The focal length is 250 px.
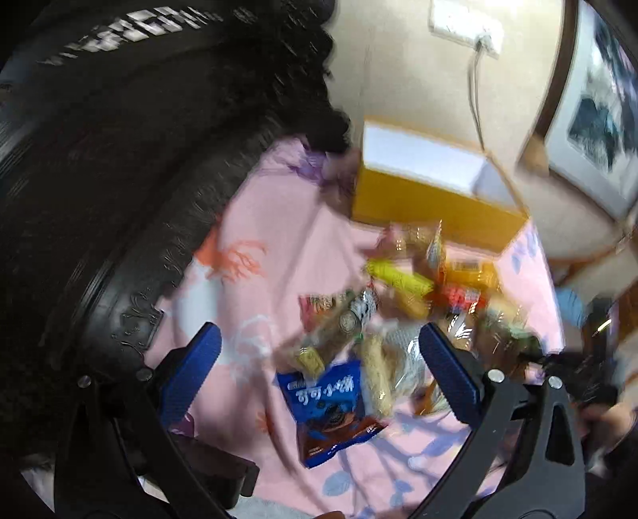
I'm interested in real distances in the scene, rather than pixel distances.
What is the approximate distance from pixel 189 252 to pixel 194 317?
0.089m

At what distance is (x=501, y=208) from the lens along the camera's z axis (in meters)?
0.314

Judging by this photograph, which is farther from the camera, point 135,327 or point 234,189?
point 234,189

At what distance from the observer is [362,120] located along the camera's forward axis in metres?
0.562

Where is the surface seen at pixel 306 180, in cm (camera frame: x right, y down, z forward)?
(-2.5, -15.5, 50.0)

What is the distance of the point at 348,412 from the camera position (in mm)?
211

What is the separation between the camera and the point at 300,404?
23.0 centimetres

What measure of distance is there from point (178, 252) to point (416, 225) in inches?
14.47

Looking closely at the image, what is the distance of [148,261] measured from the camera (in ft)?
0.792

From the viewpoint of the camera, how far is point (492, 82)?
1.194ft

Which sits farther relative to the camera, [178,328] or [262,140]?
[262,140]

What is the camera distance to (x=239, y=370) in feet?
0.860

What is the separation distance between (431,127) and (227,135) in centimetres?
48.7

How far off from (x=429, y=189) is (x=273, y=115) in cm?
39.8

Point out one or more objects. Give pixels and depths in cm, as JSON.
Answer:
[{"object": "yellow box", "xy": [434, 203], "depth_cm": 34.8}]

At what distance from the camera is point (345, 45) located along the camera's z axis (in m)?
0.413

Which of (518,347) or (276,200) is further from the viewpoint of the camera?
(276,200)

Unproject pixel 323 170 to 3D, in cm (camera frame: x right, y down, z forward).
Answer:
(1.2, -18.8, 52.9)
